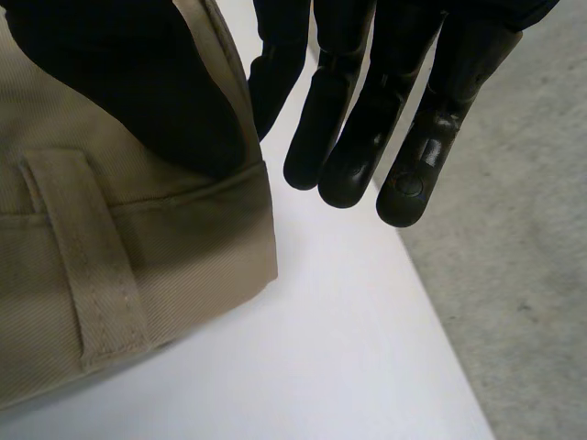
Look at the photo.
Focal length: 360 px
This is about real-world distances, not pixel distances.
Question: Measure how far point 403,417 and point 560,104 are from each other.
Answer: 401 millimeters

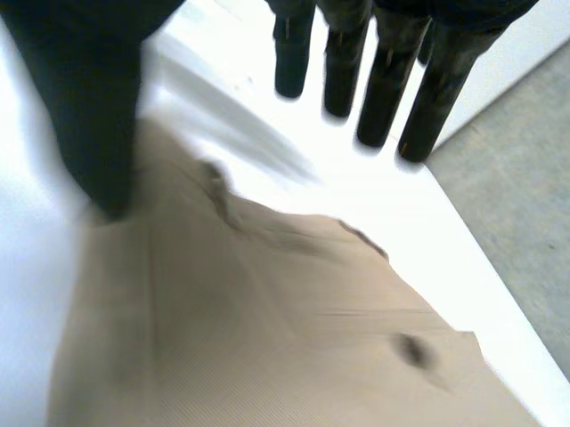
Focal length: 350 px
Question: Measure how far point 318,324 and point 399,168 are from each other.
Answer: 513 millimeters

